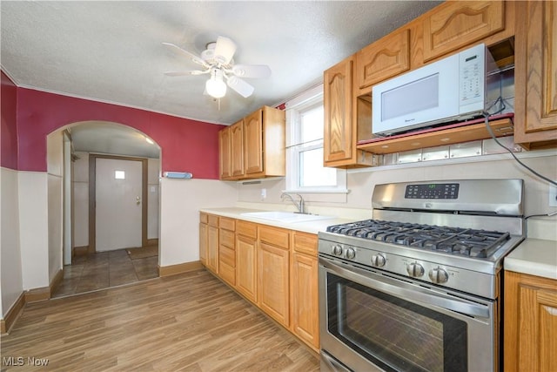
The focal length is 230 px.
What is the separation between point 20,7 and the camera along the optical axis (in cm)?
140

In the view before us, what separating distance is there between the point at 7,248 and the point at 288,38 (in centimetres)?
300

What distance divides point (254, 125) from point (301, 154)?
2.21 ft

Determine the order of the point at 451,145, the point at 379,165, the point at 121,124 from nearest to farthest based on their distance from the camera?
the point at 451,145 < the point at 379,165 < the point at 121,124

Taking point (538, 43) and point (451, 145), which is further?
point (451, 145)

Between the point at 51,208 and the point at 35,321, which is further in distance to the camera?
the point at 51,208

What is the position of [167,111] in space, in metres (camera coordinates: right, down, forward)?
(-1.54, -1.04, 3.18)

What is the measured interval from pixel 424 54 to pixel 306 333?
6.22 ft

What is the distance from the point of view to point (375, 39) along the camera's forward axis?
171 cm

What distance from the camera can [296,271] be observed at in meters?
1.68

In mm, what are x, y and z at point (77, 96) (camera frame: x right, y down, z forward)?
(-2342, -1042, 2672)

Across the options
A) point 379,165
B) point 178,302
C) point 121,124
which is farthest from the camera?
point 121,124

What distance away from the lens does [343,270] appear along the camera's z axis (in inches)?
50.6

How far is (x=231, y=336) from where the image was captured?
72.7 inches

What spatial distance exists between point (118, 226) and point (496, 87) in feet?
18.6

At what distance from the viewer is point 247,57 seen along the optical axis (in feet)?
6.31

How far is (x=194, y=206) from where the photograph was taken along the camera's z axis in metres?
3.48

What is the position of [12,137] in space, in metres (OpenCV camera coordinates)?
(-2.59, -0.48, 2.24)

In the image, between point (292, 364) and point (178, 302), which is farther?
point (178, 302)

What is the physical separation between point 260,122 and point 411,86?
1717 mm

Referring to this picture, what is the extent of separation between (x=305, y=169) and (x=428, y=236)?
1.71m

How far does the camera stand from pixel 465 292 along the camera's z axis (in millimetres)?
853

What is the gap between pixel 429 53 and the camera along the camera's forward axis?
50.0 inches
